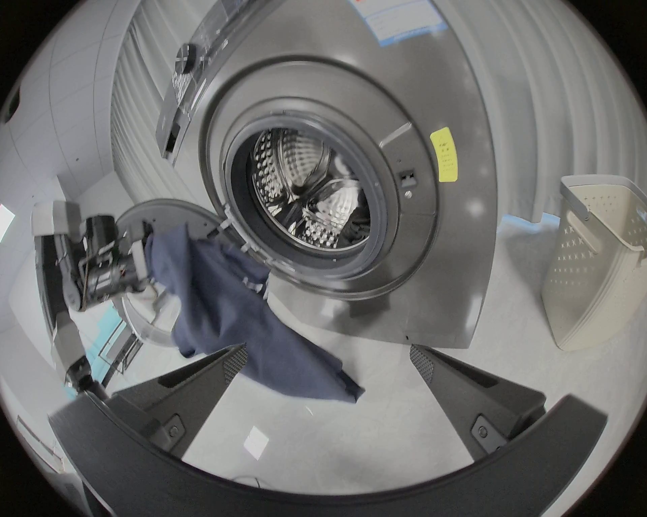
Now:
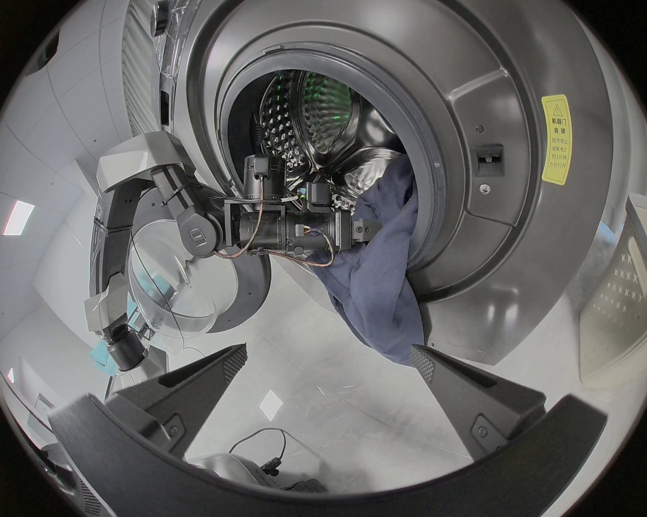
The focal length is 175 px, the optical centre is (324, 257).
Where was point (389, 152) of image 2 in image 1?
[353, 182]
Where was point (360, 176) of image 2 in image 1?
[331, 204]
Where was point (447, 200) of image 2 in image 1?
[387, 205]
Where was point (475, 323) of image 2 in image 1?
[435, 302]
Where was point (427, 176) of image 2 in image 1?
[372, 192]
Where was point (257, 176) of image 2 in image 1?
moved
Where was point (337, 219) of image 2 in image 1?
moved
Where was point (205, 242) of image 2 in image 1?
moved
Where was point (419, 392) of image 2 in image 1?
[406, 387]
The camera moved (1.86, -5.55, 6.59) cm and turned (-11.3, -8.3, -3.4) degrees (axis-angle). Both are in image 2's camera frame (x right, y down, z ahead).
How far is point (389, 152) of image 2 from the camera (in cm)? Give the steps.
Match in image 1: (353, 182)
Lens distortion: too large to triangulate
Depth by eye ≈ 36.2 cm
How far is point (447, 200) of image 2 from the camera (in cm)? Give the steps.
Match in image 1: (387, 205)
Lens distortion: too large to triangulate
Depth by eye ≈ 11.5 cm
